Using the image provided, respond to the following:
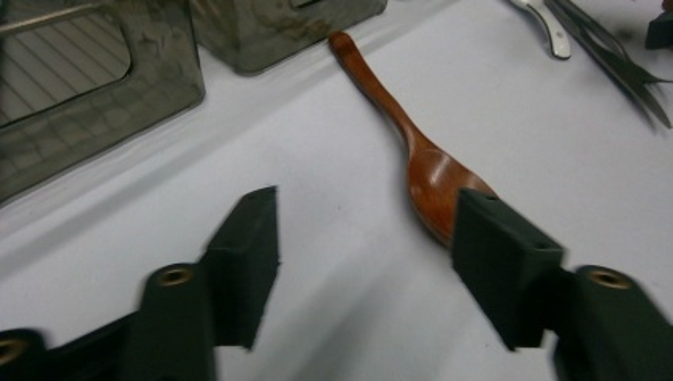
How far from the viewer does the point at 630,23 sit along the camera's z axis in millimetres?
328

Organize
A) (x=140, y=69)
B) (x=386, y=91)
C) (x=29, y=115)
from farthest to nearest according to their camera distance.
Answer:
(x=386, y=91), (x=140, y=69), (x=29, y=115)

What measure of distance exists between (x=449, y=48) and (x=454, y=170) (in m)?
0.140

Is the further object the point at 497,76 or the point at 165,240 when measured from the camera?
the point at 497,76

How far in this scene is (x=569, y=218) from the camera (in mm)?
177

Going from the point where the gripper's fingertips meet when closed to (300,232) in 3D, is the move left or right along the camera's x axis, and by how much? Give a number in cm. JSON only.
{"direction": "left", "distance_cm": 2.5}

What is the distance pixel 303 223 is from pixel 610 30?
348mm

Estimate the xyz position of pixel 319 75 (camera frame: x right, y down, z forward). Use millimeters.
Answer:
(-11, -73, 219)

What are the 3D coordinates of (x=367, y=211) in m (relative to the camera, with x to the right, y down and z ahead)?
(0.014, 0.010, 0.163)

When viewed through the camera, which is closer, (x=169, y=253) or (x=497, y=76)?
(x=169, y=253)

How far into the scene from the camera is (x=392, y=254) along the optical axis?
15.1 centimetres

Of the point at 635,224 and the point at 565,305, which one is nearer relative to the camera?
the point at 565,305

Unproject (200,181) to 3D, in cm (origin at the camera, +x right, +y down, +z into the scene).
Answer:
(-6.3, -0.4, 16.0)

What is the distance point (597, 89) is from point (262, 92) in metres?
0.246

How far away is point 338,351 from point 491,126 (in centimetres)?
16.3

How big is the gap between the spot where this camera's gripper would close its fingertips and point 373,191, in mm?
58

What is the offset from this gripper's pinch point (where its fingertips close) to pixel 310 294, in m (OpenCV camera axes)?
(-0.020, 0.034, 0.022)

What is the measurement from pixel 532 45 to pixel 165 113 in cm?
28.5

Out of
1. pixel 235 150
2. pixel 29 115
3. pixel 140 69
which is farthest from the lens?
pixel 235 150

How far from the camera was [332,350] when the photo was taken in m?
0.125

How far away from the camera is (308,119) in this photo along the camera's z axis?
19.4 centimetres

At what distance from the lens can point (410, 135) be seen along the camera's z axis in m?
0.180

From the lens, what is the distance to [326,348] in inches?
4.92

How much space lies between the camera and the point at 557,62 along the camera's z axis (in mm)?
272

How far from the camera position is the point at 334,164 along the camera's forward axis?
0.580 feet

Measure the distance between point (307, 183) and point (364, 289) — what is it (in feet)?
0.189

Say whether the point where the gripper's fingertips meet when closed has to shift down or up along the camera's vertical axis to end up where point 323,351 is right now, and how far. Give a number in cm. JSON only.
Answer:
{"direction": "down", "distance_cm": 5.1}
